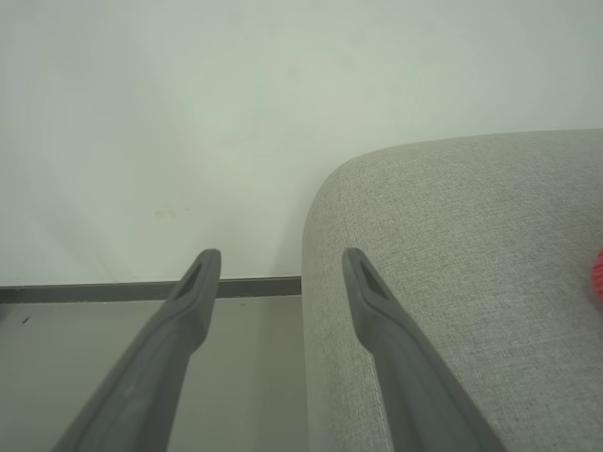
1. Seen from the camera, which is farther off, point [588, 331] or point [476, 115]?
point [476, 115]
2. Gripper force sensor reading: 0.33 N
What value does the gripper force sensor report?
The gripper force sensor reports 0.33 N.
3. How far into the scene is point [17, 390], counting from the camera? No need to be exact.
477 mm
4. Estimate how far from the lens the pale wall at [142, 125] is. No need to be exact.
415 mm
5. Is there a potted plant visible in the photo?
No, there is no potted plant visible in the photo.
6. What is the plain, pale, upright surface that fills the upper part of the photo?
A wall
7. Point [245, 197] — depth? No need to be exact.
479 mm
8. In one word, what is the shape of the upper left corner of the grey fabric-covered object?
Rounded
